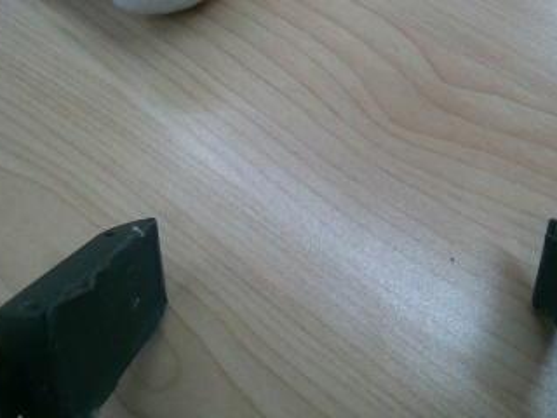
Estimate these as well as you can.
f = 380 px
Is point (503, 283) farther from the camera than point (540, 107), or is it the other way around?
Point (540, 107).

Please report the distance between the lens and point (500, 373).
3.3 inches.

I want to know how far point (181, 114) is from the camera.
5.0 inches.

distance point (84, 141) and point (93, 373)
3.3 inches.

